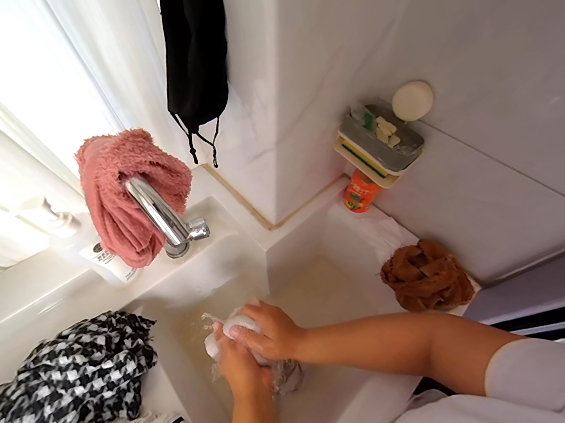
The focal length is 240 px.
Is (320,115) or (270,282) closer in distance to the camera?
(320,115)

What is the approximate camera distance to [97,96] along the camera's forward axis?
35.7 cm

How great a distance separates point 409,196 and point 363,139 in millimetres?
193

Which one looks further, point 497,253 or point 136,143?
point 497,253

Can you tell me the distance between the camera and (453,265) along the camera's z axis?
0.45 m

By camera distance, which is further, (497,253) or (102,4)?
(497,253)

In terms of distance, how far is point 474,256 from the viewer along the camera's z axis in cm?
46.1

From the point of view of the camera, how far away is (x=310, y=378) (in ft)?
1.75

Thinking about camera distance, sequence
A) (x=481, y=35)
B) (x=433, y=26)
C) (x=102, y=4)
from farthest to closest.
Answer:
1. (x=433, y=26)
2. (x=102, y=4)
3. (x=481, y=35)

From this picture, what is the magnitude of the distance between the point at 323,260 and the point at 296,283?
95mm

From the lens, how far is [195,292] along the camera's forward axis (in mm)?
553

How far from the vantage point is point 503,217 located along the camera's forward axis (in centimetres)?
38.5

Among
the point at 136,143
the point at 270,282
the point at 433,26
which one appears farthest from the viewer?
the point at 270,282

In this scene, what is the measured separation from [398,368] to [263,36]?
1.498ft

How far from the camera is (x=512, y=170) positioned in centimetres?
33.7

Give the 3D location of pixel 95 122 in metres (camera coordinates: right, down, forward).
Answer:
(-0.294, -0.141, 0.385)

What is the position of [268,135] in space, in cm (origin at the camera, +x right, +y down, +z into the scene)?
(-2.0, -10.4, 33.5)

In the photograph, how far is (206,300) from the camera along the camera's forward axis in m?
0.63

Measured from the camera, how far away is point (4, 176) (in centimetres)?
34.8

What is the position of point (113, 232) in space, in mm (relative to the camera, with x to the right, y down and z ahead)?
(-183, 23, 266)

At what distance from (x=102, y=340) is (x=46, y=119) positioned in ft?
1.12

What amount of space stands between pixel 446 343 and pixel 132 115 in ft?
2.08

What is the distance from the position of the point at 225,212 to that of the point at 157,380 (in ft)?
1.05
